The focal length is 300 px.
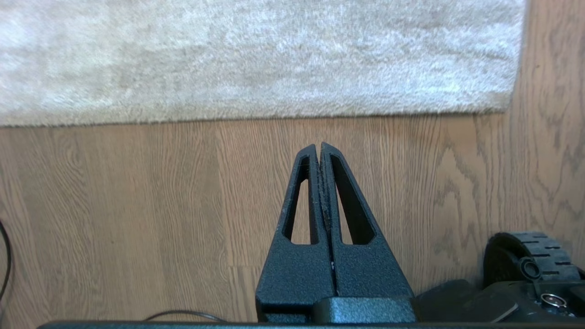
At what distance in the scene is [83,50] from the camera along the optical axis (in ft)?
1.620

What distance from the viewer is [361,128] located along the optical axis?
50.1cm

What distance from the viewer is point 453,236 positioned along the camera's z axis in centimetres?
53.4

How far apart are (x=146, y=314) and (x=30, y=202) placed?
0.315 metres

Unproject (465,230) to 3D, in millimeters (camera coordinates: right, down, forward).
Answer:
(307, 110, 530)

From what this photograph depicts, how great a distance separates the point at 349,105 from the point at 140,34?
0.361m

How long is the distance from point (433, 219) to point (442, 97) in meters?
0.214

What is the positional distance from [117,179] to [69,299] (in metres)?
0.298

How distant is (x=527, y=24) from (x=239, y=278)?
648 millimetres

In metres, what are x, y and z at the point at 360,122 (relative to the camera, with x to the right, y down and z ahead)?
(0.112, -0.078, 0.498)

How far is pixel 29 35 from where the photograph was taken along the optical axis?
495 millimetres

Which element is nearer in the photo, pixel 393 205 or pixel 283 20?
pixel 283 20

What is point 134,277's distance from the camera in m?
0.594

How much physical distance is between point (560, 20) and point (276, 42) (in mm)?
432

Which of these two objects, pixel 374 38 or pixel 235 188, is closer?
pixel 374 38

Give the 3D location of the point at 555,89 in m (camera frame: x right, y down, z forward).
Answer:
(0.417, -0.128, 0.470)

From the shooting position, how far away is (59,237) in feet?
1.924

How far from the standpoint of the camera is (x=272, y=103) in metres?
0.490

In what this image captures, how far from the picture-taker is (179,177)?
53.9cm

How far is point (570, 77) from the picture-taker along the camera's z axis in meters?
0.465

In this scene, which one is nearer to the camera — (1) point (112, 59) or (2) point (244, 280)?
(1) point (112, 59)
